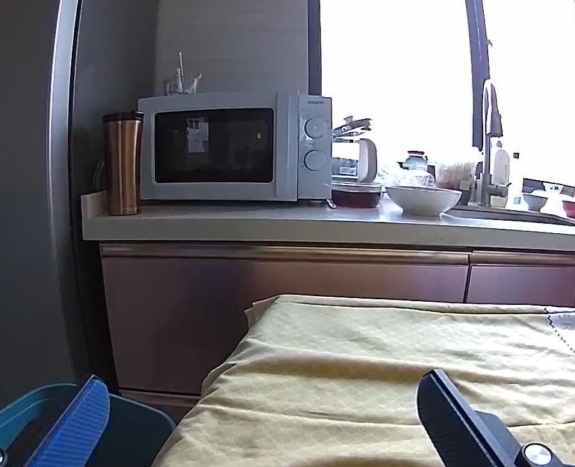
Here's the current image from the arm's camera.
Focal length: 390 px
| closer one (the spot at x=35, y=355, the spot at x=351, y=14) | the spot at x=35, y=355 |
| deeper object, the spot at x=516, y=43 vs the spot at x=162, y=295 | the spot at x=516, y=43 |
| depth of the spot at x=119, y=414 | 33.0 centimeters |
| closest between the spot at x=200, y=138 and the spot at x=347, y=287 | the spot at x=347, y=287 |
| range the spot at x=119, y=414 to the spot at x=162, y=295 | 36.1 centimeters |
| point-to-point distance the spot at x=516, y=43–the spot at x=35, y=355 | 192.5 centimeters |
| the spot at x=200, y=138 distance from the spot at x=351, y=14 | 85.3 centimeters |
